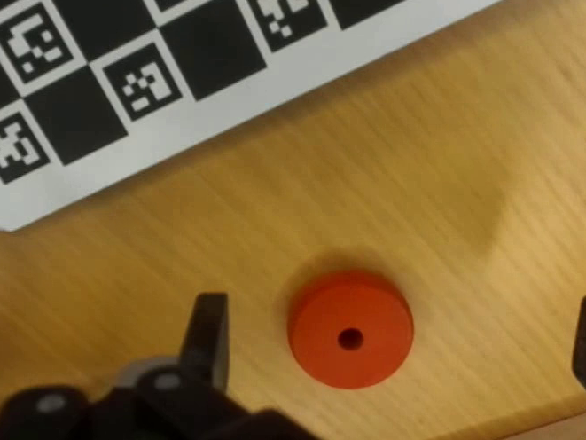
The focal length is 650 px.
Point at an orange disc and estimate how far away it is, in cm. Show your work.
Pixel: (347, 319)
Opposite edges: (288, 329), (412, 329)
Size in pixels = 412 − 288 = 124 px
True size ≈ 3.6 cm
Depth = focal length × true size ÷ size in pixels = 650 × 3.6 ÷ 124 = 18.9 cm
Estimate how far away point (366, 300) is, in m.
0.186
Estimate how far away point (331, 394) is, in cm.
20.8
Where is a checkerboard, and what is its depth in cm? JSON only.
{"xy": [80, 34], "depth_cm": 15.9}
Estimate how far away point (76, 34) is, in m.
0.159
